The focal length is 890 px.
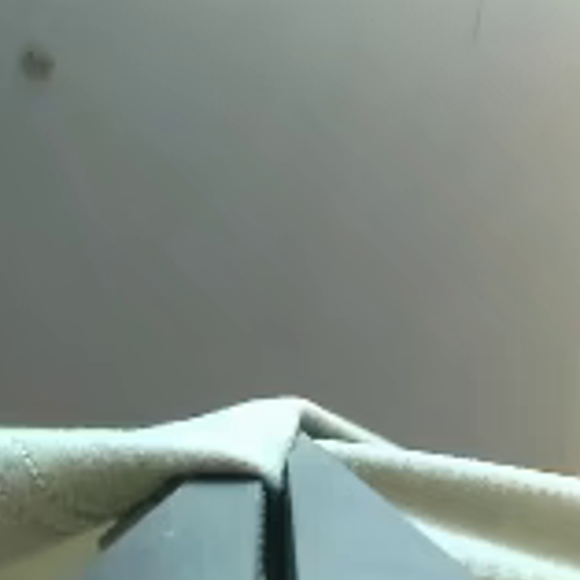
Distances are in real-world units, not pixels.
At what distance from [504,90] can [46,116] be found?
0.716 ft

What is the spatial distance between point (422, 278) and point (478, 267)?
3.0cm

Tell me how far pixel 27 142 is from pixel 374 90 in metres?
0.157

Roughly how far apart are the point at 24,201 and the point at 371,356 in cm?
15.0

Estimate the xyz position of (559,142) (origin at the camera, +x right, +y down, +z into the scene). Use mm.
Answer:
(130, -72, 434)

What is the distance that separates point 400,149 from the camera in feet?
1.293

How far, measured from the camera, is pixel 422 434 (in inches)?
14.37

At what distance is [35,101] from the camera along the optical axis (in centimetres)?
33.5

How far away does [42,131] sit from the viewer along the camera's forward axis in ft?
1.094

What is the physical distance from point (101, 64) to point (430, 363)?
7.15 inches

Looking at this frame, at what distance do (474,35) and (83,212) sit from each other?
0.215 metres

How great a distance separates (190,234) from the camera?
34.6 cm

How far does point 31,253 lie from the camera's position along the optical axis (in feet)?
1.052

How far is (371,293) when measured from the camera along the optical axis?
37.2 centimetres

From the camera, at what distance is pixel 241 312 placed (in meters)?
0.346

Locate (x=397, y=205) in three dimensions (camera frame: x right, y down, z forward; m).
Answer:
(0.046, -0.037, 0.388)

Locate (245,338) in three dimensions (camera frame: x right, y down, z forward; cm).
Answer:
(-1.7, 1.9, 34.4)

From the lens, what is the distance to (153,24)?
14.36 inches
